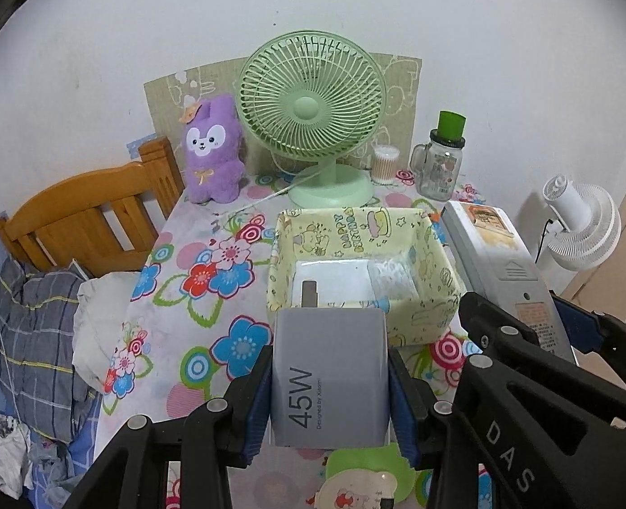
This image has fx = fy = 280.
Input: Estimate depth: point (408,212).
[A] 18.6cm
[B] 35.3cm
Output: [B]
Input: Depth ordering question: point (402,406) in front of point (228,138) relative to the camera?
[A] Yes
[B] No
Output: [A]
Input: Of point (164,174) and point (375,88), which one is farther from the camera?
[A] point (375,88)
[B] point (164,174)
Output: [B]
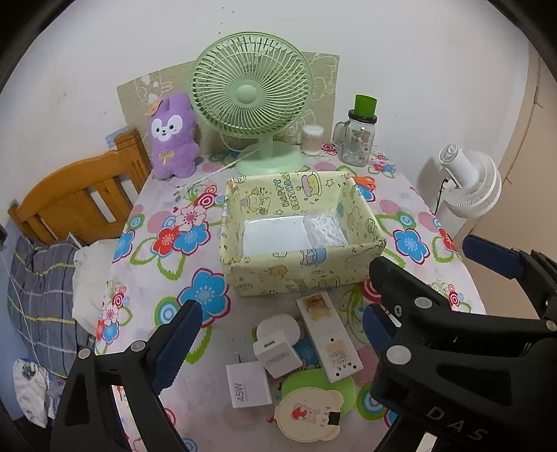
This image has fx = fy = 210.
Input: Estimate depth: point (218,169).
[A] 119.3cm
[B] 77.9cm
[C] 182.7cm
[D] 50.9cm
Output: [D]
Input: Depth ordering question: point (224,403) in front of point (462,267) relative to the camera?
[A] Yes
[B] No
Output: [A]
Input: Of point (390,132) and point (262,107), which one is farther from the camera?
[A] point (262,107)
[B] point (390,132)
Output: [B]
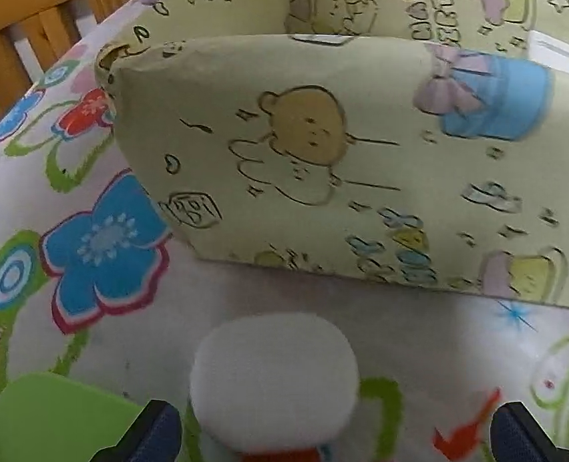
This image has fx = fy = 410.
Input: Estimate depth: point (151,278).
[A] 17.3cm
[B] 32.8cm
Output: [A]
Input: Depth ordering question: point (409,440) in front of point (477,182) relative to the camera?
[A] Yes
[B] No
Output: [B]
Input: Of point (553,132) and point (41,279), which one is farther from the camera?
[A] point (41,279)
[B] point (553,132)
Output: [A]
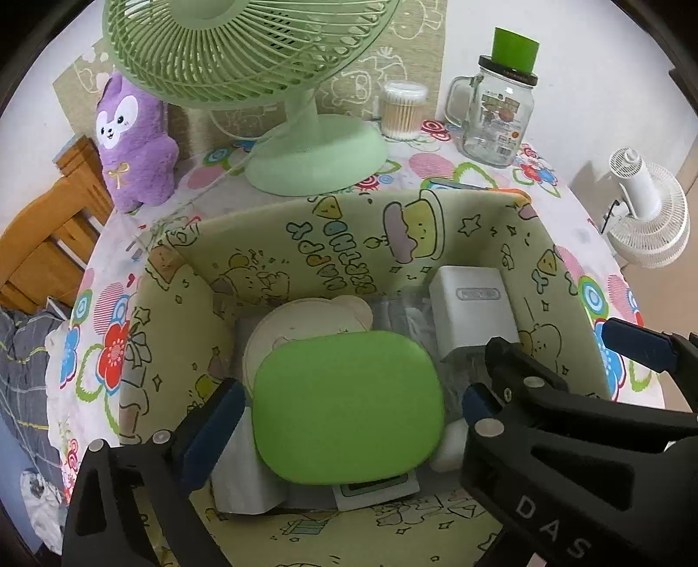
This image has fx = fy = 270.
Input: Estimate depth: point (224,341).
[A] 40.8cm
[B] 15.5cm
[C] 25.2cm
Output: [B]
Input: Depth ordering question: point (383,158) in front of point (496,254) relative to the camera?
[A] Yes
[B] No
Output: [B]
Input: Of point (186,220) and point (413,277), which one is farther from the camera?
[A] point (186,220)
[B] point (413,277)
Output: [A]
